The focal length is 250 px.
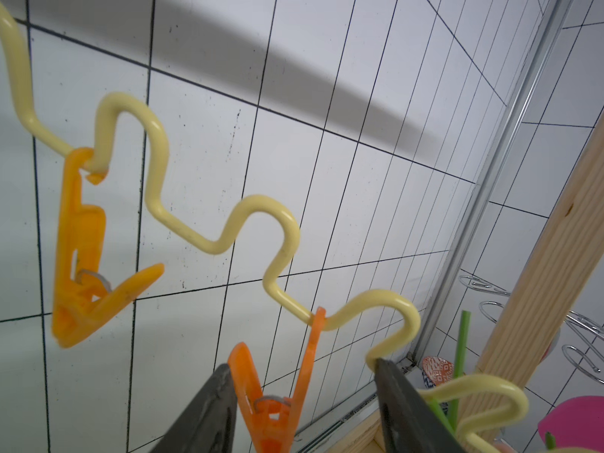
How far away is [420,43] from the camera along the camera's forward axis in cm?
30.1

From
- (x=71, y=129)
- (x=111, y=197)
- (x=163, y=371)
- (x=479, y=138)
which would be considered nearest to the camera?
(x=71, y=129)

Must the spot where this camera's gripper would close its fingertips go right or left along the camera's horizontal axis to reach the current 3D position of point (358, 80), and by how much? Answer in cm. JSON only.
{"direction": "right", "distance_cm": 5.8}

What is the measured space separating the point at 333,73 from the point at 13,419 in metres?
0.351

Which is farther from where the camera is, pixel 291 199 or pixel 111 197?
pixel 291 199

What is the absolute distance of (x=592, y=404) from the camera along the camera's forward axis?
354 mm

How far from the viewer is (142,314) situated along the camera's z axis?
0.206 metres

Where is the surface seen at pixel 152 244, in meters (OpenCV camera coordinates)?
(-0.114, 0.013, 0.193)

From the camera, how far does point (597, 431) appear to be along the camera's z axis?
1.111ft

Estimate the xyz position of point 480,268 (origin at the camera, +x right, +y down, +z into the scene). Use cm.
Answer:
(41.9, 9.3, 59.9)

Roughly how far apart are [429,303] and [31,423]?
71.0 centimetres

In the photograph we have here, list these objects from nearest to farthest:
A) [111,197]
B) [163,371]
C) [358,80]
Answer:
[111,197]
[163,371]
[358,80]

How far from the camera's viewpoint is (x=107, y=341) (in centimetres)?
19.5

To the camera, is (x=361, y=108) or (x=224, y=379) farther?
(x=361, y=108)

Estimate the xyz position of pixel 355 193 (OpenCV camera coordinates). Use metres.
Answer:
(0.068, -0.038, 0.322)

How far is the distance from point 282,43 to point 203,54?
0.211 feet

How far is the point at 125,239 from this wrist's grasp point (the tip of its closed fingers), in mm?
159

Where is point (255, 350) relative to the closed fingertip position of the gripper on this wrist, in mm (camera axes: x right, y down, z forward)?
(-55, 90, 210)

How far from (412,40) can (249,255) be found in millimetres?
289

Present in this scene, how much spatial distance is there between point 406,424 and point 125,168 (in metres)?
0.194

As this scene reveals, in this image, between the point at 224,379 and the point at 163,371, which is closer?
the point at 224,379

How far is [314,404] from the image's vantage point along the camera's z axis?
44.7cm

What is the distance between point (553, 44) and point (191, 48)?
692 millimetres

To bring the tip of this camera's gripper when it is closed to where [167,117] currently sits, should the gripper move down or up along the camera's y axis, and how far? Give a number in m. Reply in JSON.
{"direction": "up", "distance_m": 0.119}

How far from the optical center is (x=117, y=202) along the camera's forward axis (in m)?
0.171

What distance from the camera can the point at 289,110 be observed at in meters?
0.224

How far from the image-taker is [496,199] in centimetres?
57.6
